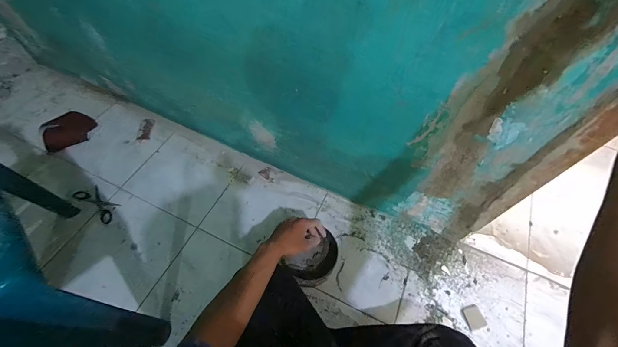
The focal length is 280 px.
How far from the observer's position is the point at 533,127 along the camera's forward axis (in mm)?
447

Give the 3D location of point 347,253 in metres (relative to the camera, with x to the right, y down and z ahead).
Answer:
(0.109, 0.226, 0.786)

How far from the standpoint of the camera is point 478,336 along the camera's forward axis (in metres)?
0.689

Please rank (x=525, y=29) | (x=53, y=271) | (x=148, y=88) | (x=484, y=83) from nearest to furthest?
(x=525, y=29) → (x=484, y=83) → (x=53, y=271) → (x=148, y=88)

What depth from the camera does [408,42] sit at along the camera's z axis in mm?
435

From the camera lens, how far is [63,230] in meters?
0.796

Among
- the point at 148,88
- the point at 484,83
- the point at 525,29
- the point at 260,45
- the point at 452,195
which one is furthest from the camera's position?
the point at 148,88

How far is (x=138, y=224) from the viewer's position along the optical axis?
80.8 cm

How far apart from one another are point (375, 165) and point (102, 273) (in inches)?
30.40

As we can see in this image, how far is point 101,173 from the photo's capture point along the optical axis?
2.937ft

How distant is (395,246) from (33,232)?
3.388ft

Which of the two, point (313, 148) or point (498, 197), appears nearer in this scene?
point (498, 197)

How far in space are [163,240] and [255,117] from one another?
0.445 meters

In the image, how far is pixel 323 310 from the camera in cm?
70.8

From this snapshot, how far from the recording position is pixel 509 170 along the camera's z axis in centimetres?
53.2

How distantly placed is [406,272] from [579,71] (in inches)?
22.79

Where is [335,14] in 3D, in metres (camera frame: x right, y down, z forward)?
(0.044, -0.265, 0.462)

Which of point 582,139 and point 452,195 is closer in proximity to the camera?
point 582,139

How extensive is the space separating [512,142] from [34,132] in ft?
4.956

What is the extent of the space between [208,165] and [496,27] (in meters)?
0.829

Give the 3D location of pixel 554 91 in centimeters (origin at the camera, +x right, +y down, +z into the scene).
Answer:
(34.8, -11.6, 39.2)

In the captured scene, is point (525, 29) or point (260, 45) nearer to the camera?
point (525, 29)

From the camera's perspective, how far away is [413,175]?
649mm
